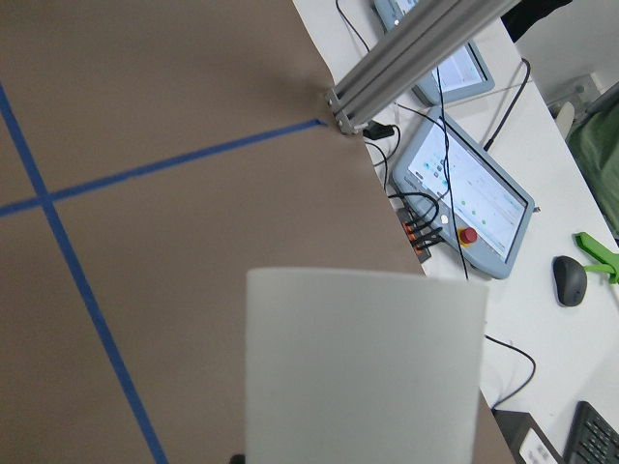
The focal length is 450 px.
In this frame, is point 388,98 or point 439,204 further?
point 439,204

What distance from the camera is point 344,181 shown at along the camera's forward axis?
60.6cm

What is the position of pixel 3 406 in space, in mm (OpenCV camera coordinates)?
(-258, 148, 373)

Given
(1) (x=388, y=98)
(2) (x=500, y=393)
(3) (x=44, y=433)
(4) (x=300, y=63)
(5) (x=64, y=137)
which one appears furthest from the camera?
(2) (x=500, y=393)

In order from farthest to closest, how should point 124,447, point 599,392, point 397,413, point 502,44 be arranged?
1. point 502,44
2. point 599,392
3. point 124,447
4. point 397,413

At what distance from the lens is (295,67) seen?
0.62 m

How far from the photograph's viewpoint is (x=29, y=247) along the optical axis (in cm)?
41.3

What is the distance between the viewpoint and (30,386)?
385 mm

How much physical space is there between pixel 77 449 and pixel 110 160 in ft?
0.91

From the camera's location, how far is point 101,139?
0.47m

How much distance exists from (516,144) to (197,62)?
0.73 meters

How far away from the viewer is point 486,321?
805mm

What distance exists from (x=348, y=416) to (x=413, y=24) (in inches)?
18.26

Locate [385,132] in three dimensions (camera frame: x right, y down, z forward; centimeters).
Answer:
(12.8, -16.7, 76.5)

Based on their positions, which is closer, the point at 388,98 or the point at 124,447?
the point at 124,447

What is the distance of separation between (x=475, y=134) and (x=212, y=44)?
1.909ft

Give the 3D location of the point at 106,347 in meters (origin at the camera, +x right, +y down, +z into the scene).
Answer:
(-0.192, 0.110, 0.421)

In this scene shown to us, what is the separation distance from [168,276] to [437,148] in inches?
21.92

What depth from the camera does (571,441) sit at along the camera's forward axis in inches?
31.94

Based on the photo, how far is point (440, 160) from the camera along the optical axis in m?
0.81

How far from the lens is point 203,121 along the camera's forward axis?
0.53 m

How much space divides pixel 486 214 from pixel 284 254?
472 millimetres

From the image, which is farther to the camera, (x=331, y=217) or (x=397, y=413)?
(x=331, y=217)
